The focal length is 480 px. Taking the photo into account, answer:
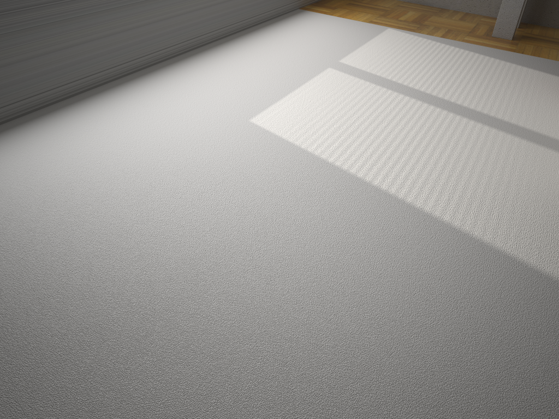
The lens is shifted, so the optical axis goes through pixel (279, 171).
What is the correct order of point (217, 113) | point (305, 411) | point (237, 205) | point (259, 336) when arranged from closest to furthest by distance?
point (305, 411) → point (259, 336) → point (237, 205) → point (217, 113)

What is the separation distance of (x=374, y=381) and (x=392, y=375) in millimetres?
65

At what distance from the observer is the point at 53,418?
1.32 m

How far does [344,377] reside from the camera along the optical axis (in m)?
1.49

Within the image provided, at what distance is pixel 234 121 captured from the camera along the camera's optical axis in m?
2.94

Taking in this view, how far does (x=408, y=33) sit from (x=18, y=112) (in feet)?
12.2

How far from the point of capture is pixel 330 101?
3.30 metres

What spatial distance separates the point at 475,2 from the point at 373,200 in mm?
4562

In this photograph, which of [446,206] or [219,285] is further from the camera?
[446,206]

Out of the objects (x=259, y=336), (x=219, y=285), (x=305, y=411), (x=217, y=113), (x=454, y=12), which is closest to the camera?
(x=305, y=411)

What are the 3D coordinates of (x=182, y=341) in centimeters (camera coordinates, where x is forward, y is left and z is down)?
(156, 31, 55)

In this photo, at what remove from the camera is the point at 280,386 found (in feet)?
4.75

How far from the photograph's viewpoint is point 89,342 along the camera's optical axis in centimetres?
153

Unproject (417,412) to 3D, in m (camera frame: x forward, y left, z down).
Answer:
(1.41, -0.40, 0.70)

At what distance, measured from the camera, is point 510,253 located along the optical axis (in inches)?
80.8

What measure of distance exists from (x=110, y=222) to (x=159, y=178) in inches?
15.1

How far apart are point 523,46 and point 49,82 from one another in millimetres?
4330

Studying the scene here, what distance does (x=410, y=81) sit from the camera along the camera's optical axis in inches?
147

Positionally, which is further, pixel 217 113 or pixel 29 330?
pixel 217 113

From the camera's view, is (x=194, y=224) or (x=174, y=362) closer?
(x=174, y=362)

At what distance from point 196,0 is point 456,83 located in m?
2.16

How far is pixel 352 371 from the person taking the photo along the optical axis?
4.95 ft

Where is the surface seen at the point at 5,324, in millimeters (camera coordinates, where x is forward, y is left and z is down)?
(1568, 891, 501)
